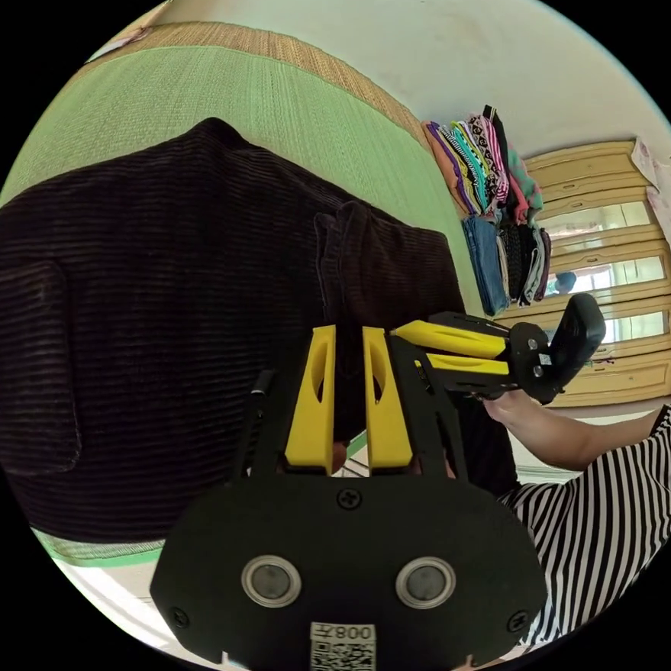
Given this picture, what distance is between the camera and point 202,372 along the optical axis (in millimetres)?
184

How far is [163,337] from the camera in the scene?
0.163 m

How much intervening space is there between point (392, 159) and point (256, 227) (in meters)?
0.579

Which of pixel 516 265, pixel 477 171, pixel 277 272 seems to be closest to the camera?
pixel 277 272

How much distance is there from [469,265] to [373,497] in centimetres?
108.1

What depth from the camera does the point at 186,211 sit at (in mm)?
172

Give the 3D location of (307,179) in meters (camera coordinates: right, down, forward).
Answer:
(-0.046, -0.234, 0.275)

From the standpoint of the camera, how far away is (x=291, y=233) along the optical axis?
0.257m

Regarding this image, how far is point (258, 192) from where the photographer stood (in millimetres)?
224

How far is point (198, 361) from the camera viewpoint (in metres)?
0.183

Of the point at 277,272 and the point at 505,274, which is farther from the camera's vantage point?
the point at 505,274

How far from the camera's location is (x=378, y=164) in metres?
0.465

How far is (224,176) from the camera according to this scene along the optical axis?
19.3 cm

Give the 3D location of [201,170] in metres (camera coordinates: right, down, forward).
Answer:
(-0.153, -0.182, 0.171)

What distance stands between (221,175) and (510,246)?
172.9cm

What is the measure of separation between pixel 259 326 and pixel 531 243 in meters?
1.765

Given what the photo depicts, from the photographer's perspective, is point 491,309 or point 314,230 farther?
point 491,309

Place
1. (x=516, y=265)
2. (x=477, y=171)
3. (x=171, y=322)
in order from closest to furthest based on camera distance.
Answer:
(x=171, y=322) < (x=477, y=171) < (x=516, y=265)

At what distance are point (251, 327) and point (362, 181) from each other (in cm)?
41.2

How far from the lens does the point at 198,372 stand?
0.596ft

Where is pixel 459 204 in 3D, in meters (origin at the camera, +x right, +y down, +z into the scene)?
(0.676, -0.735, 0.948)

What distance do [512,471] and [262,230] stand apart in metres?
0.791

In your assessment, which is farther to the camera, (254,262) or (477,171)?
(477,171)
